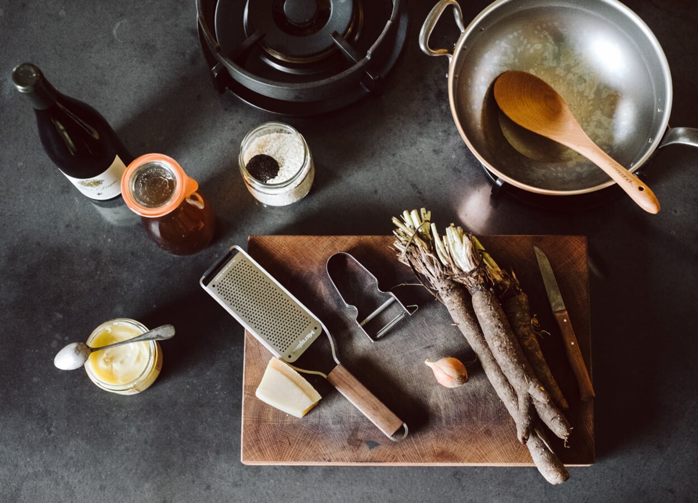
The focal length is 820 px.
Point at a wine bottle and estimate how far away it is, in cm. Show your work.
Position in the image: (75, 137)
Endpoints: (19, 66), (119, 197)
Apparent size = sqrt((119 - 19)^2 + (197 - 66)^2) = 165 px
True size ≈ 18.1 cm
Depth = focal length * true size / apparent size = 820 * 18.1 / 165 = 90.0 cm
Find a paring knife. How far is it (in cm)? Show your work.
Position in the image: (565, 326)
Endpoints: (536, 246), (589, 399)
Apparent size = sqrt((589 - 536)^2 + (399 - 246)^2) = 162 px
True size ≈ 18.3 cm
Depth = focal length * true size / apparent size = 820 * 18.3 / 162 = 92.6 cm
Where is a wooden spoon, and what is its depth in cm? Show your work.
Position in the image: (561, 128)
Endpoints: (500, 76), (658, 206)
Apparent size = sqrt((658 - 500)^2 + (206 - 76)^2) = 205 px
True size ≈ 23.0 cm
Depth = focal length * true size / apparent size = 820 * 23.0 / 205 = 92.0 cm
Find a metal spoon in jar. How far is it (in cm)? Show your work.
Position in the image: (84, 350)
Endpoints: (53, 361), (173, 329)
Apparent size = sqrt((173 - 53)^2 + (361 - 329)^2) = 124 px
True size ≈ 13.8 cm
Depth = focal length * true size / apparent size = 820 * 13.8 / 124 = 91.3 cm
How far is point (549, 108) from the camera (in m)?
0.92
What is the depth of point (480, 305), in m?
0.91
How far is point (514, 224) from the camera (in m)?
0.99
